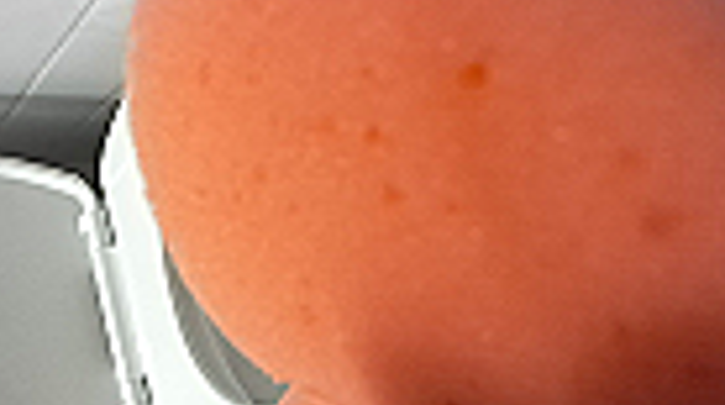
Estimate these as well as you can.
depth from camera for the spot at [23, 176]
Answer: The distance from the camera to the spot at [23, 176] is 43.3 centimeters.
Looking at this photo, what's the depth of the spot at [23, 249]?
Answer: The spot at [23, 249] lies at roughly 42.6 centimeters from the camera.
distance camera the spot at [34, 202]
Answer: The estimated depth of the spot at [34, 202] from the camera is 43.7 centimeters.
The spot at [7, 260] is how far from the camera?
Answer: From the viewpoint of this photo, the spot at [7, 260] is 41.8 centimeters away.
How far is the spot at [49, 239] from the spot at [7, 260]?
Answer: distance from the spot at [49, 239] to the spot at [7, 260] is roughly 3.9 centimeters
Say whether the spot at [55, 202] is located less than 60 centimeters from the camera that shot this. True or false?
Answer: True.
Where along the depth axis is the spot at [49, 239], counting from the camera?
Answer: The estimated depth of the spot at [49, 239] from the camera is 43.8 centimeters.
